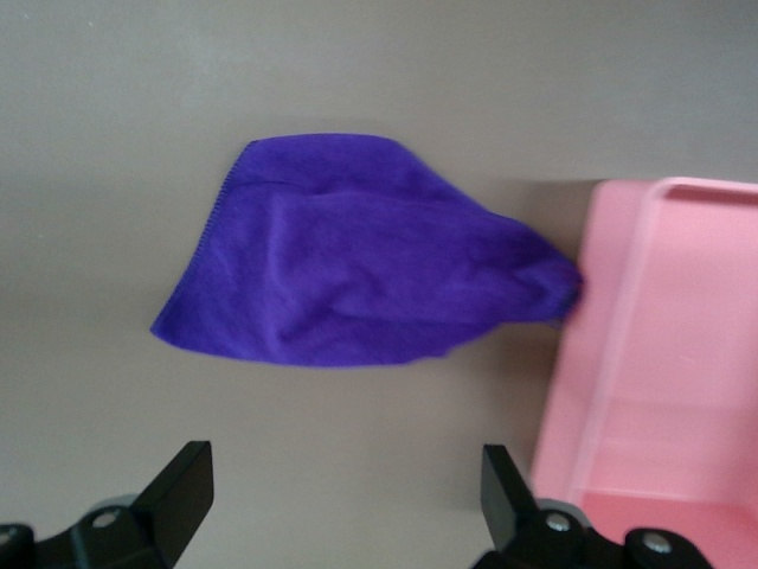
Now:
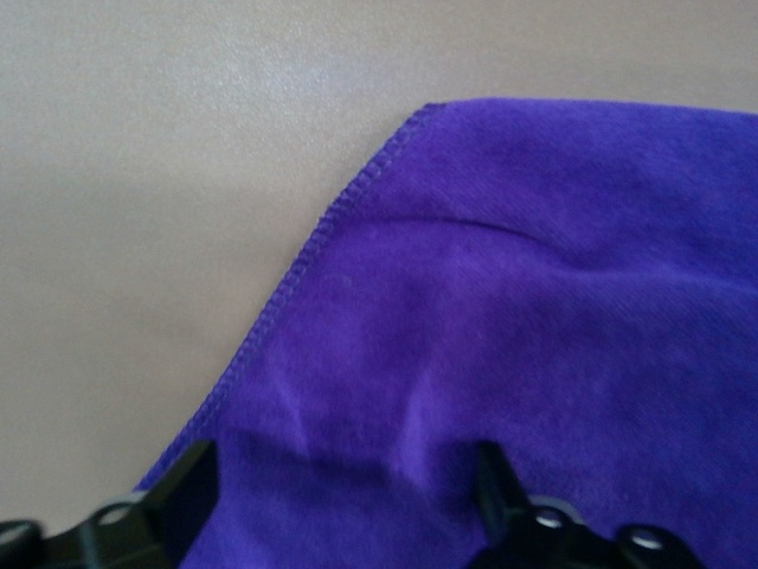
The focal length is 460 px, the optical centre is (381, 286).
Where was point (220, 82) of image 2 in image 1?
[173, 139]
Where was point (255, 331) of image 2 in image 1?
[204, 233]
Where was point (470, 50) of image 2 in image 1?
[263, 119]
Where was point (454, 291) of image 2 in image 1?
[273, 208]
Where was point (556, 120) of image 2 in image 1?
[295, 142]
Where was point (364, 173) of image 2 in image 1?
[233, 169]
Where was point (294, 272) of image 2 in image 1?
[215, 208]
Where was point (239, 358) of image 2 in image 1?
[200, 245]
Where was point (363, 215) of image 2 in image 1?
[236, 184]
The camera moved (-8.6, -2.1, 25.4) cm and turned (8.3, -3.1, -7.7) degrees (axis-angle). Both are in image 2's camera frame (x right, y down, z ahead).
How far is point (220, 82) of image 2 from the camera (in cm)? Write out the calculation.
Same point in image 1: (173, 139)
Lens distortion: small
With the camera's turn undone = (173, 139) rotated by (-8.3, 3.1, 7.7) degrees = (225, 189)
Shift in y = 189 - 82 = 107 px
Pixels from centre = 189 - 286 = -97 px
Depth = (focal length × move down - pixels from centre × move ahead) / shift = (460 × (-2.1) - (-97) × 25.4) / 107 = (-966 - (-2463.8)) / 107 = 1497.8 / 107 = 14.0 cm
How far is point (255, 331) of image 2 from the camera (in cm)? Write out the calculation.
Same point in image 1: (204, 233)
Lens distortion: small
With the camera's turn undone = (204, 233) rotated by (-8.3, 3.1, 7.7) degrees = (237, 279)
Shift in y = 279 - 331 = -52 px
Pixels from centre = 279 - 286 = -7 px
Depth = (focal length × move down - pixels from centre × move ahead) / shift = (460 × (-2.1) - (-7) × 25.4) / (-52) = (-966 - (-177.8)) / (-52) = -788.2 / (-52) = 15.2 cm
